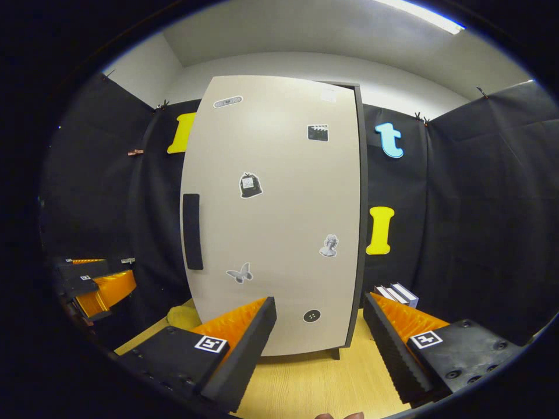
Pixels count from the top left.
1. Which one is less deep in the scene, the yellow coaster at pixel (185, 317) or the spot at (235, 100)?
The spot at (235, 100)
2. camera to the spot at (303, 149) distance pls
342 mm
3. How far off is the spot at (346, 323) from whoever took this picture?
367 mm
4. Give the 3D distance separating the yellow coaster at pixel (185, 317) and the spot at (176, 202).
605 mm
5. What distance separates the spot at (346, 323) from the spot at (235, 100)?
632 mm
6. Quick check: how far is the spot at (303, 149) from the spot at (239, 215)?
183 mm
